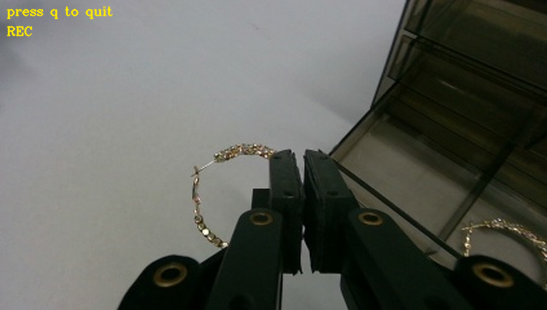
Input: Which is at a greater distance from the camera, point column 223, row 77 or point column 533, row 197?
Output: point column 223, row 77
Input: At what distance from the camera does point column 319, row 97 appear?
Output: 21.6cm
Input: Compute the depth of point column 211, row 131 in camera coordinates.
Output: 21.1cm
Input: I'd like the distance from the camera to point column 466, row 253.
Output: 15.3cm
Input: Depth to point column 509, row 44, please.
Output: 11.5cm
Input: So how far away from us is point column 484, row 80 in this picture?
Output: 13.1cm
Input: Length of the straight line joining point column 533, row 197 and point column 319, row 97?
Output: 14.6cm
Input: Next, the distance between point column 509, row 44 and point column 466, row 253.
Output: 10.7cm
